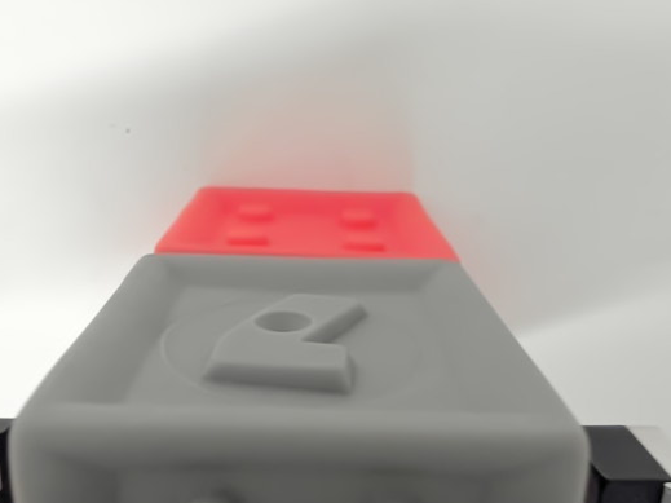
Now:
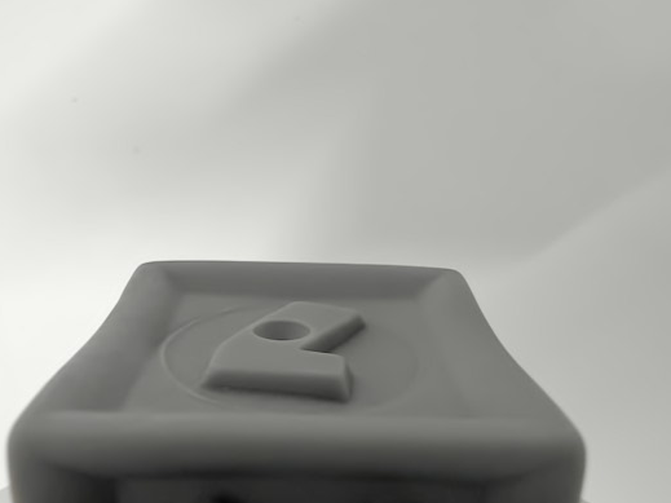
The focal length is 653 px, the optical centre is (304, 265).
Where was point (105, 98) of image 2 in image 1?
out of view
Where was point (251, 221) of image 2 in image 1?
out of view
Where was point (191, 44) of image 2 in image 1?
out of view
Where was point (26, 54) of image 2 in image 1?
out of view
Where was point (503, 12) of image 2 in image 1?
out of view
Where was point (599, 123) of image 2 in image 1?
out of view
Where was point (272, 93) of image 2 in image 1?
out of view
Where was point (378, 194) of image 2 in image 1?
out of view
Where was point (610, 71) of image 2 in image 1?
out of view
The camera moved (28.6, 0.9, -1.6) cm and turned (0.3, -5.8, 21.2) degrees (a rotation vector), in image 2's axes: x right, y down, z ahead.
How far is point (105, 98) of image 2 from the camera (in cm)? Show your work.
Same point in image 1: out of view, so can't triangulate
Estimated depth ≈ 17.6 cm
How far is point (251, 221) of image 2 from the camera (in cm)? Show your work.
Same point in image 1: out of view, so can't triangulate
Estimated depth ≈ 18.6 cm
